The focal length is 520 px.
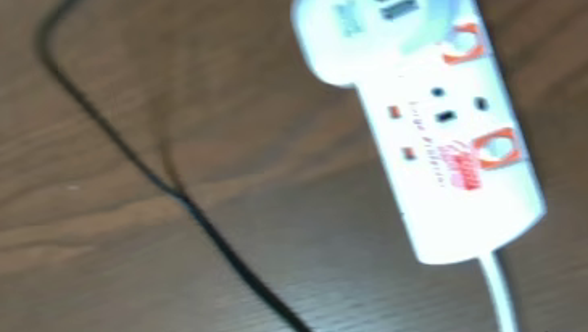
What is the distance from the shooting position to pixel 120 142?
0.334m

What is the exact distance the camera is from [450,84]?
10.34 inches

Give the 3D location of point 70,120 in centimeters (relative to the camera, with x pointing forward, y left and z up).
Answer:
(34.2, 15.0, 3.1)

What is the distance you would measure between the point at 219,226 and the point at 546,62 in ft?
0.658

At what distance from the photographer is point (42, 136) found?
34.7 cm

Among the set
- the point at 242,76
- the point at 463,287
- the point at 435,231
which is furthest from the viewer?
the point at 242,76

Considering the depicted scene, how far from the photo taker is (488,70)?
0.264 meters

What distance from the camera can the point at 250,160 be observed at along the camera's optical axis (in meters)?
0.314

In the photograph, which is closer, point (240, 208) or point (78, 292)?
point (240, 208)

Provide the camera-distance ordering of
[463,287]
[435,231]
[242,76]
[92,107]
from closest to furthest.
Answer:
[435,231], [463,287], [242,76], [92,107]

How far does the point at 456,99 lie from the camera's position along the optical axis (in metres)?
0.262

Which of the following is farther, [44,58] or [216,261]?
[44,58]

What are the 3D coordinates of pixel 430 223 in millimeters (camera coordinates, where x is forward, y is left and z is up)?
(269, -69, -29)

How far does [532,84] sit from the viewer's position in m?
0.278

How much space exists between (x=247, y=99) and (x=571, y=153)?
17.6 centimetres

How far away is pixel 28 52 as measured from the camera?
1.136ft

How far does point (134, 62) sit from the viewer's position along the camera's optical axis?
328mm

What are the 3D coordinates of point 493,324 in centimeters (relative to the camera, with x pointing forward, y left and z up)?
(28.7, -10.9, -8.7)

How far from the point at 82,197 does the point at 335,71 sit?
19.8cm

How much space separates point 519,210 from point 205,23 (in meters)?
0.203

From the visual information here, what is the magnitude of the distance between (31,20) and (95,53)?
0.055 meters

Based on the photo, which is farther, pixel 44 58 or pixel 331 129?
pixel 44 58

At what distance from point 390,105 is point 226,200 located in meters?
0.115
